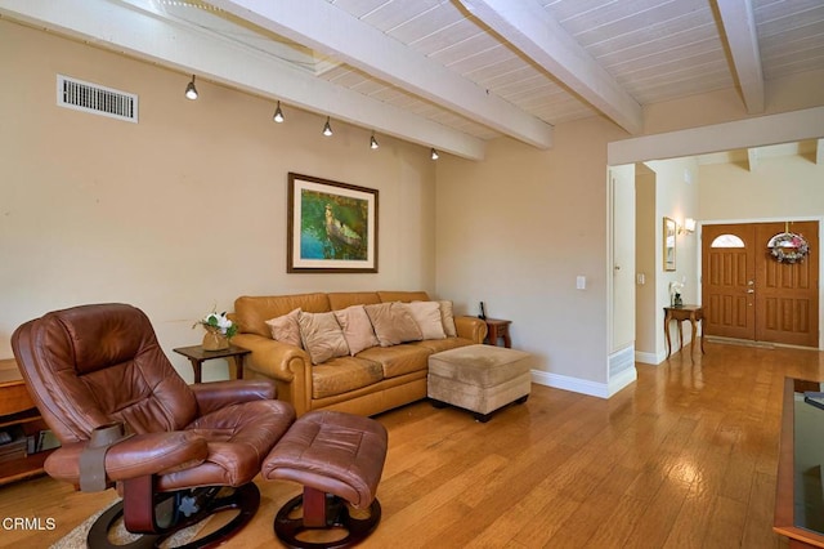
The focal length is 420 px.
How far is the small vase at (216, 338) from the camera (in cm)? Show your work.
Endpoints: (202, 339), (229, 339)
Actual span ~ 19.0 cm
Span in pixels = 229 - 202 = 27 px
Distance from the camera = focal length * actual span / span in pixels = 420 * 19.0 / 27 = 295.6 cm
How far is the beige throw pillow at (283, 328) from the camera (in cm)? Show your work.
Endpoints: (298, 308), (298, 347)
Actual span ~ 30.6 cm
Span in pixels = 347 - 308 = 39 px
Distance from the camera = focal length * actual span / span in pixels = 420 * 30.6 / 39 = 329.5 cm
